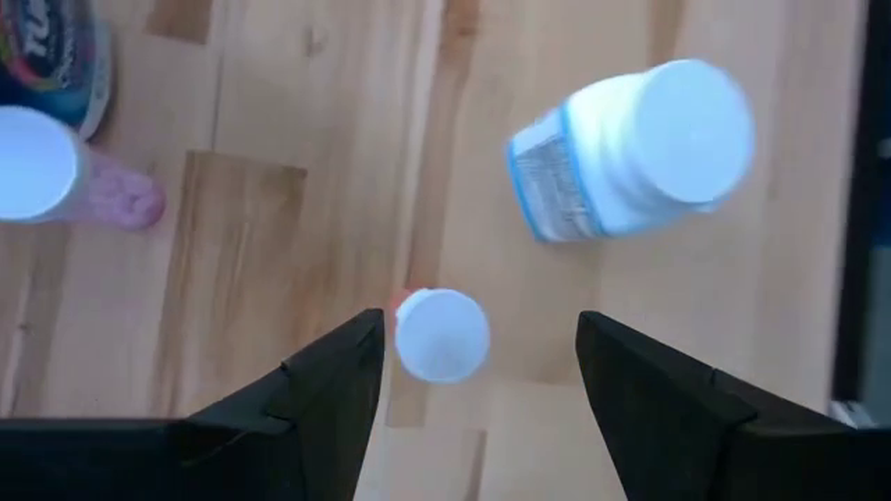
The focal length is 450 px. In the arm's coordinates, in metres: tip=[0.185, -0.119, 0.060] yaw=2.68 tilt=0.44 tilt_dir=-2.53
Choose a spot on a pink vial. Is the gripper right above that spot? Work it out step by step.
Pink vial: pixel (66, 183)
Going straight down, the gripper lands at: (429, 307)
Gap right in the picture ≈ -0.100 m
Gap up in the picture ≈ 0.036 m
Picture right, in the arm's axes = (cos(yaw), sin(yaw)) = (cos(2.68), sin(2.68)) = (-0.895, 0.445)
Picture up, in the arm's axes = (-sin(yaw), cos(yaw)) = (-0.445, -0.895)
Move = gap right × picture right + gap up × picture up = -0.100 × (-0.895, 0.445) + 0.036 × (-0.445, -0.895) = (0.073, -0.077) m
New position = tip + move = (0.185, -0.119) + (0.073, -0.077) = (0.258, -0.196) m
Length of the move = √(0.073² + (-0.077)²) = 0.106 m
Lined up (within 0.02 m)? 0.106 ≥ 0.02, so no
